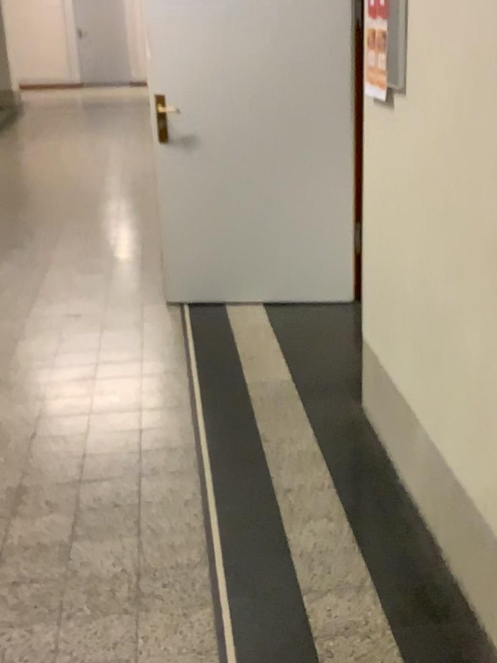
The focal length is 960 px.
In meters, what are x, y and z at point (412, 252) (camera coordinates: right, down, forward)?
(0.49, -0.23, 2.88)

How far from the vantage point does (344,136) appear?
486cm

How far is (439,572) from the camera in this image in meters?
2.65

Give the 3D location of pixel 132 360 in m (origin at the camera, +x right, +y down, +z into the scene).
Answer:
(-0.52, 0.14, 4.41)

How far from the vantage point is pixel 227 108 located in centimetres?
495

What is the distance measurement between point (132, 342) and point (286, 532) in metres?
1.95

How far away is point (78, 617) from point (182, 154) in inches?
119

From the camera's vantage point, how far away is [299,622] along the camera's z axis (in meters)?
2.46

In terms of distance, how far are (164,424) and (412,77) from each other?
5.40ft

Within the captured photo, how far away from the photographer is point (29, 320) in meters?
4.96

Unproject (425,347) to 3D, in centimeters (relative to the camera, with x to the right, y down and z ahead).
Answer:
(51, 5, 277)

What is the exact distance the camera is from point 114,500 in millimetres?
3140

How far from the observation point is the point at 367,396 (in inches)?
145

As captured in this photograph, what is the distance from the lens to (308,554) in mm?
2762

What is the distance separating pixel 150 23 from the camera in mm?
4858
